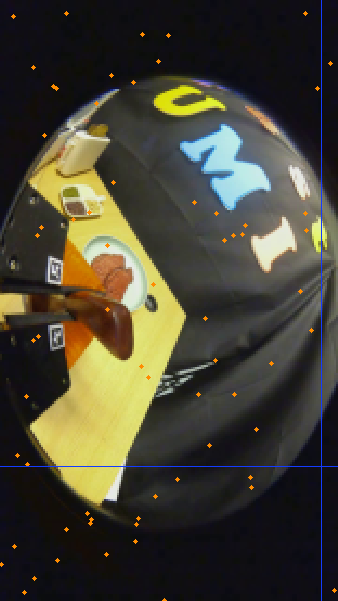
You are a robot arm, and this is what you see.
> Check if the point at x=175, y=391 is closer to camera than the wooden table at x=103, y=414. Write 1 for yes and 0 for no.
0
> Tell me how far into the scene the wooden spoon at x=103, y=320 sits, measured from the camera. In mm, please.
72
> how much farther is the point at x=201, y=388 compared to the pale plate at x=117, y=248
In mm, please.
179
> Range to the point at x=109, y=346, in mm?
69
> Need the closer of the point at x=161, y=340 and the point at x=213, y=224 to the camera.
point at x=161, y=340
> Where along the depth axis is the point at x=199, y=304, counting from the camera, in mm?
633
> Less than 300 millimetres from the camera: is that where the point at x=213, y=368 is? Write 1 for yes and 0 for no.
0
